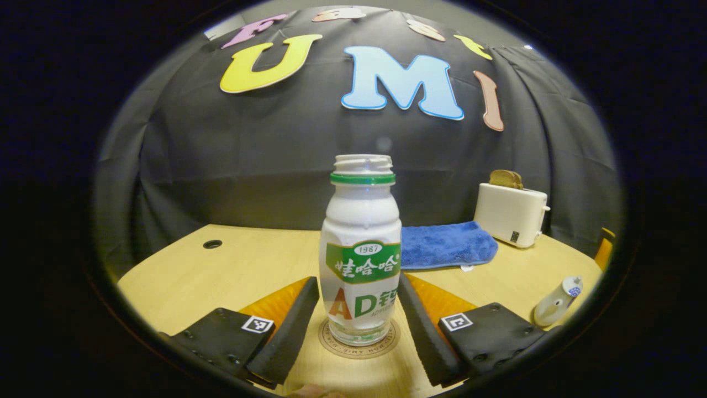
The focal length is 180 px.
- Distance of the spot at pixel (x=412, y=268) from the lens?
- 29.6 cm
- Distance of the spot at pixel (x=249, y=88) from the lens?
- 35.3 cm
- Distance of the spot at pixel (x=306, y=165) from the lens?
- 42.7 cm
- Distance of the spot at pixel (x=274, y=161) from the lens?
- 41.6 cm
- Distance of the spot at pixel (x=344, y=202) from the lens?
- 9.9 cm
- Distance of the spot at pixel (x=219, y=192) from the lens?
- 42.1 cm
